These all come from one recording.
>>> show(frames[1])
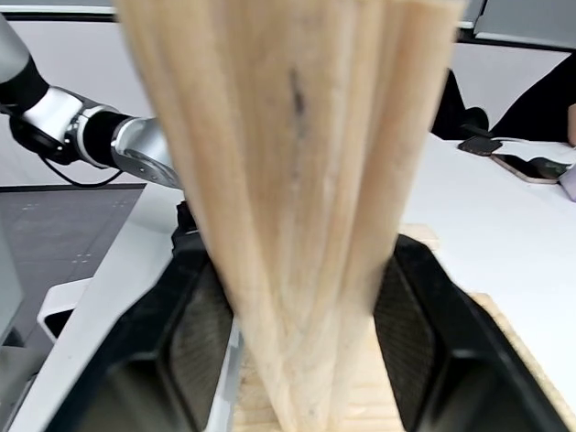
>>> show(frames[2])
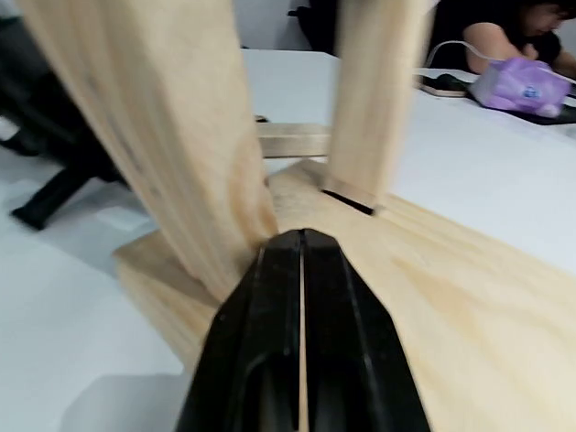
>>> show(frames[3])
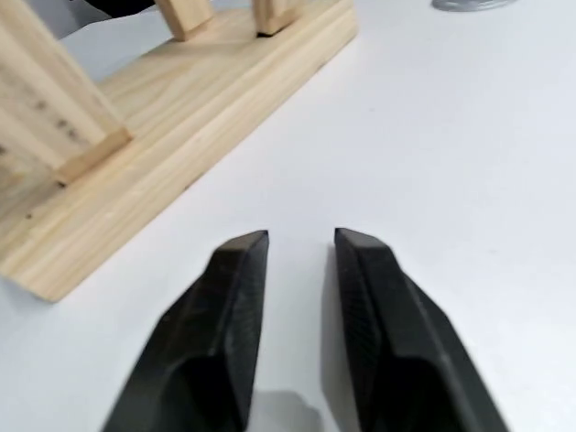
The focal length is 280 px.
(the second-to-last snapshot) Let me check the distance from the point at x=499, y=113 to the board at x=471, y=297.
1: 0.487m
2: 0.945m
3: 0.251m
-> 1
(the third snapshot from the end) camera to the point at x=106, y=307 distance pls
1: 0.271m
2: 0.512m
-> 1
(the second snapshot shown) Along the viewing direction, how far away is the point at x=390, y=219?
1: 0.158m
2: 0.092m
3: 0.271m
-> 1
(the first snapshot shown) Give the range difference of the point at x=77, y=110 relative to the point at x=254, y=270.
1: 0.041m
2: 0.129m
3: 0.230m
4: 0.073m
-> 3
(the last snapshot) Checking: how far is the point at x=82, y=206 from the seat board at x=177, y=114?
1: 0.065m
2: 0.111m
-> 1
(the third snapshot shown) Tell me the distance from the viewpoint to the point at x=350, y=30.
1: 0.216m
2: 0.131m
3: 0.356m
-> 1
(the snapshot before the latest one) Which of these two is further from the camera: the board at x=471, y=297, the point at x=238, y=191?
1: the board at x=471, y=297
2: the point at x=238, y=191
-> 1
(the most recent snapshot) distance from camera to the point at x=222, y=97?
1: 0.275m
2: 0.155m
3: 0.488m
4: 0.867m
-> 2
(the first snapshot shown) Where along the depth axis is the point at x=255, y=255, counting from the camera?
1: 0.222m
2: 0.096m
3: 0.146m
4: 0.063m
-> 4
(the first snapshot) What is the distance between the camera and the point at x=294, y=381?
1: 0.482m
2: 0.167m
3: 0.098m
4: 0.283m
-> 3
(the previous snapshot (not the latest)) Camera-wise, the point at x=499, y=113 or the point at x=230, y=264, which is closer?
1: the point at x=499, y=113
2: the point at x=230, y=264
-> 2
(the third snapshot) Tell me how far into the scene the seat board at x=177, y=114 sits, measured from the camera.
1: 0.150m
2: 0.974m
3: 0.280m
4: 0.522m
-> 1
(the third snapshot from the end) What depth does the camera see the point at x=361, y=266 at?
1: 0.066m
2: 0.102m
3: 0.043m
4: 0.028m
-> 1
